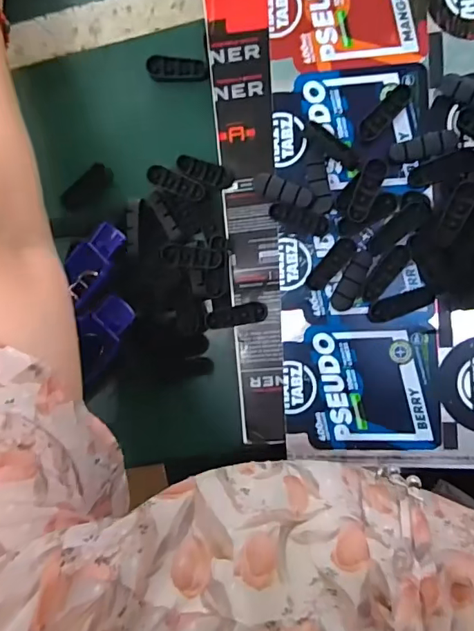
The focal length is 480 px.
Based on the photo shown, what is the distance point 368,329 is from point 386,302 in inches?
1.01

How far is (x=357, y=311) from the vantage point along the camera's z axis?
1.208 ft

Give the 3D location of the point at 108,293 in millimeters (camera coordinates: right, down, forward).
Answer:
(-100, -17, 378)

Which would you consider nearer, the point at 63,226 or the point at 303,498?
the point at 303,498

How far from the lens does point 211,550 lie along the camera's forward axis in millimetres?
248

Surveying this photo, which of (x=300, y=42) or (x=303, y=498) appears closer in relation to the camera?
(x=303, y=498)

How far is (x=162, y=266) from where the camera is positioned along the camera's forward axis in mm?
385

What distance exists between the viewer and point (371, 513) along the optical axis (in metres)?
0.288

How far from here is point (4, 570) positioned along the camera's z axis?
193 mm

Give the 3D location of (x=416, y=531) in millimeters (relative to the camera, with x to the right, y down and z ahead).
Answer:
(102, 123, 274)

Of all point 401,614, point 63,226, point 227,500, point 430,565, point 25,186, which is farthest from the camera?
point 63,226

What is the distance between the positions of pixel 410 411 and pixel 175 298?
20.2 cm

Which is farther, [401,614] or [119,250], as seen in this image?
[119,250]

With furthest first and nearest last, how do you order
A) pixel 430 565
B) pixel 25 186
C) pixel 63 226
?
pixel 63 226 → pixel 25 186 → pixel 430 565

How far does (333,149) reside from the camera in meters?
0.363

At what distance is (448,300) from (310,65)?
0.206 metres

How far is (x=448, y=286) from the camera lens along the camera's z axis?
13.94 inches

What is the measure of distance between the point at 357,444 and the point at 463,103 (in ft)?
0.862

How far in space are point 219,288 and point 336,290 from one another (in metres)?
0.090

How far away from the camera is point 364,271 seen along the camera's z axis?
1.194 feet

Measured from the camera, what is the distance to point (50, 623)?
0.187 m

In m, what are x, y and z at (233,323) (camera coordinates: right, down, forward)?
(-0.002, 0.006, 0.380)

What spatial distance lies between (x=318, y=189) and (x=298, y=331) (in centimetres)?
11.0
